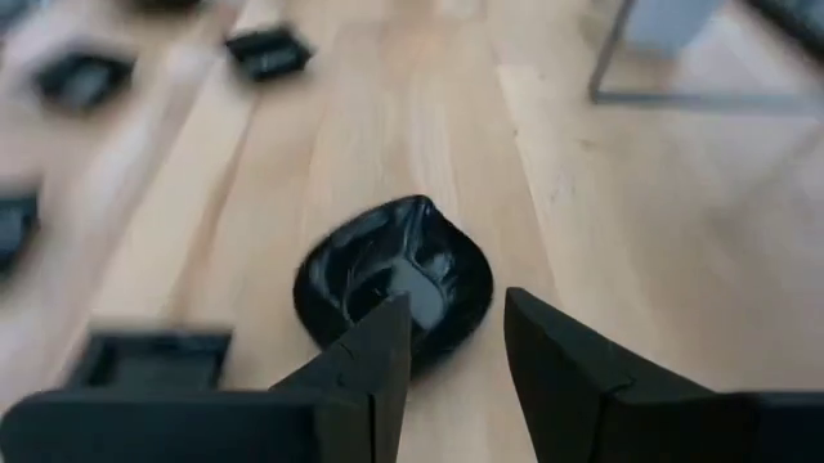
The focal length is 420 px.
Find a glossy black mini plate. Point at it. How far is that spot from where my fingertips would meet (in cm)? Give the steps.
Where the fingertips would meet: at (454, 304), depth ≈ 10.9 cm
Glossy black mini plate: at (395, 252), depth ≈ 19.1 cm
Forward = object depth − fingertip depth = 19.1 − 10.9 = 8.2 cm
Right of the fingertips ≈ -1.9 cm
Down from the fingertips ≈ -1.0 cm
Distance = √(forward² + right² + down²) = √(8.2² + (-1.9)² + (-1.0)²) = 8.5 cm
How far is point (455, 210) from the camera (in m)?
0.25
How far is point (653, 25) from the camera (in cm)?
36.9
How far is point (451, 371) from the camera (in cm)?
19.2
